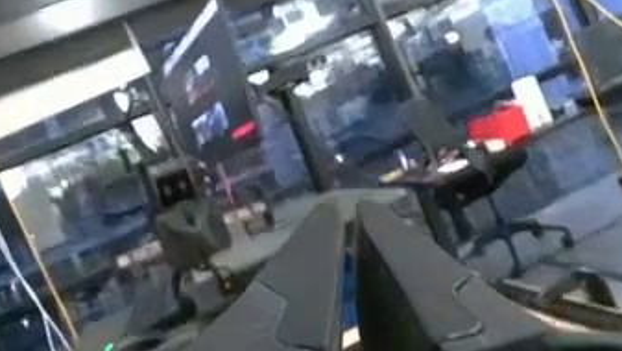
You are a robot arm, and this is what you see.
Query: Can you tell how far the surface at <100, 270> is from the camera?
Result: about 356 cm
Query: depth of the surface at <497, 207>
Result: about 394 cm
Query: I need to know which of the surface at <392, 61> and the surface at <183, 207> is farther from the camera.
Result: the surface at <392, 61>
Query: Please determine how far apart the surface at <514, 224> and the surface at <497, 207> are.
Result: about 15 cm
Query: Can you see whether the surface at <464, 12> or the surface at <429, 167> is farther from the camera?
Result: the surface at <464, 12>
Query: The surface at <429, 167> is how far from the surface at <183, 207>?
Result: about 253 cm
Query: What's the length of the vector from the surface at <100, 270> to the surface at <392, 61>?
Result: about 225 cm
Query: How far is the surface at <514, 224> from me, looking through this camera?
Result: about 387 cm
